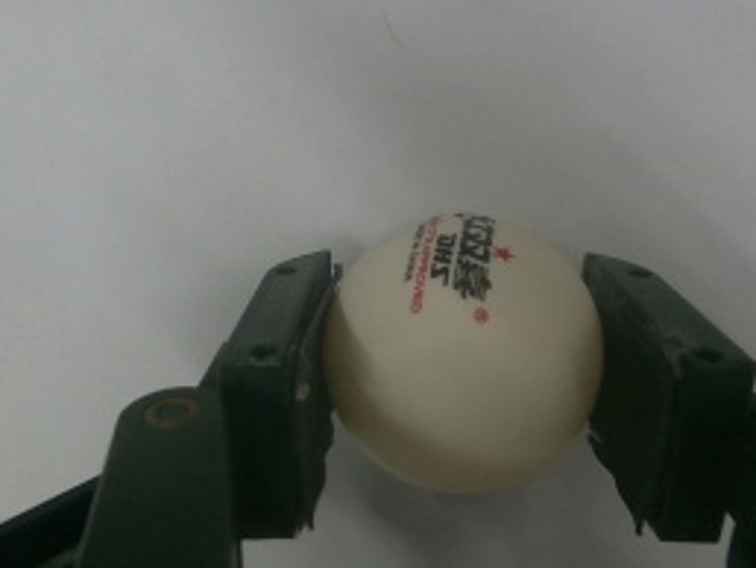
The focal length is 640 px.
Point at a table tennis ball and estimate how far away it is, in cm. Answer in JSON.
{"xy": [464, 349], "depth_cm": 6.5}
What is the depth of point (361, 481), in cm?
11.4
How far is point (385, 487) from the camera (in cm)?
11.4
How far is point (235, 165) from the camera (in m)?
0.121
